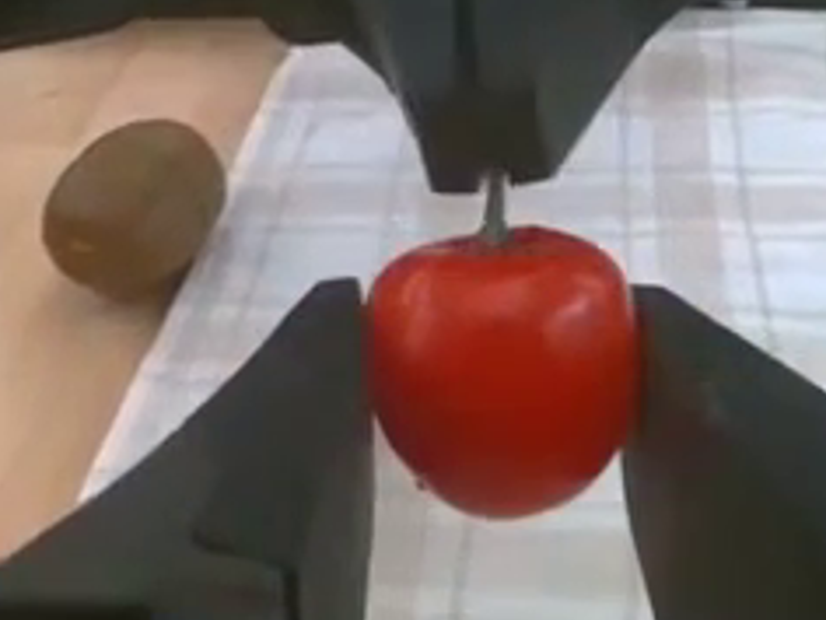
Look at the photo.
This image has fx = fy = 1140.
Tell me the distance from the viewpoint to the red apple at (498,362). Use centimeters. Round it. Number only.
9
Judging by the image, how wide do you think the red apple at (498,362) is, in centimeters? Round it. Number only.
2
